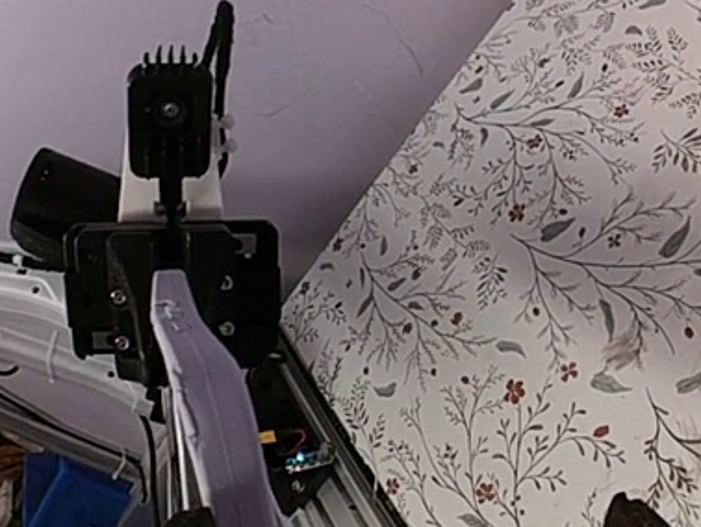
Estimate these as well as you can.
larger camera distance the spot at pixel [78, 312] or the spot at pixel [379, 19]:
the spot at pixel [379, 19]
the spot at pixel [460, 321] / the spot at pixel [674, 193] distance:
0.20 m
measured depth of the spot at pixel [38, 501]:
0.83 m
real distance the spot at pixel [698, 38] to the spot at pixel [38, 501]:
1.01 m
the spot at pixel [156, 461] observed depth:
0.80 m
